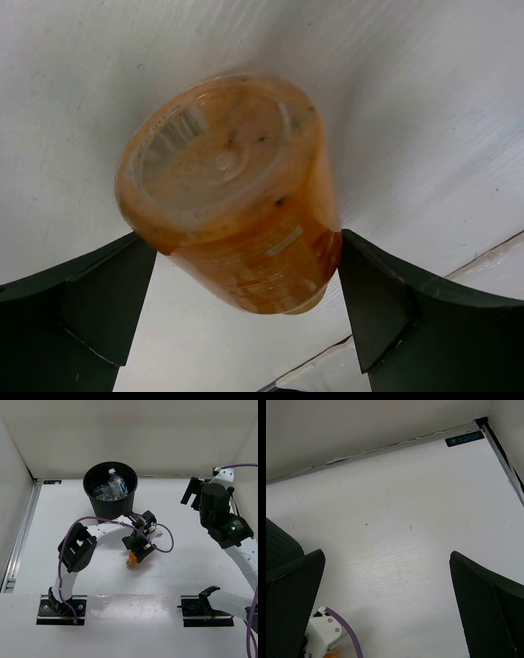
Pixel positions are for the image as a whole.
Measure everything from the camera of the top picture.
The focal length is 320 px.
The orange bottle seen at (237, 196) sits 0.061 metres from the gripper's fingertips.
